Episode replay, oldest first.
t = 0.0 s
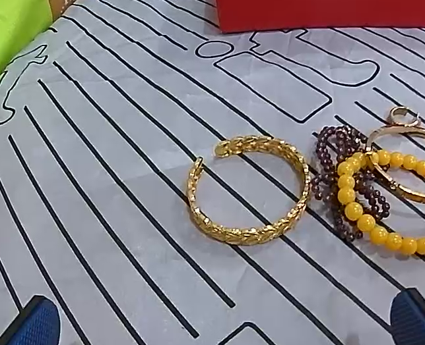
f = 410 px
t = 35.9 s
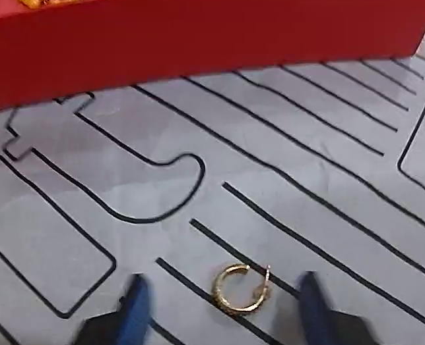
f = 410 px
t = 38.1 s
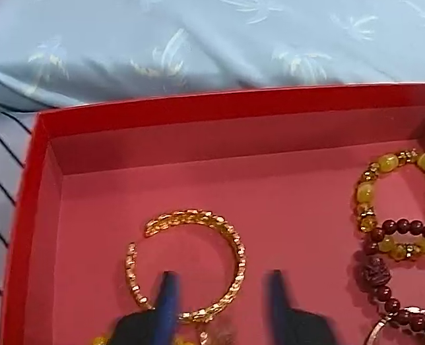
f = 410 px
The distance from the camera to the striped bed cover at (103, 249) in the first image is 176 mm.
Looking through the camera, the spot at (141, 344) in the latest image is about 83 mm away.
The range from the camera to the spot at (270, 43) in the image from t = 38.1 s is 252 mm.
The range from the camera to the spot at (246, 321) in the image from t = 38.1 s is 173 mm.
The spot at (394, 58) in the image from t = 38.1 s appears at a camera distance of 254 mm.
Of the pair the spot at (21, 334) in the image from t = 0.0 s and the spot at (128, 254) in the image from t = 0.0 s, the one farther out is the spot at (128, 254) in the image from t = 0.0 s.
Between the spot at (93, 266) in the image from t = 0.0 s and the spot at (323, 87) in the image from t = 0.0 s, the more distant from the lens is the spot at (323, 87) in the image from t = 0.0 s.
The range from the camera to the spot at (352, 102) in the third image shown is 215 mm.
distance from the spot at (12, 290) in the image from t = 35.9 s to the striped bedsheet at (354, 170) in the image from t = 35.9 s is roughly 138 mm
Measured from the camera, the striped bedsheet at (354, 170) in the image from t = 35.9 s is 160 mm away.
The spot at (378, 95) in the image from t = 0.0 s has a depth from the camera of 221 mm.
